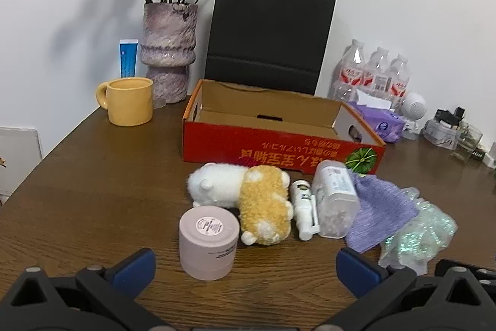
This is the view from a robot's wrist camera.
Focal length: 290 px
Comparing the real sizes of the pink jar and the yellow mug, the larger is the yellow mug.
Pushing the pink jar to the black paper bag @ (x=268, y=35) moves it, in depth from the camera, farther
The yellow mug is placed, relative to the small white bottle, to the left in this shot.
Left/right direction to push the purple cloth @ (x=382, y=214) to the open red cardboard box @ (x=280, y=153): left.
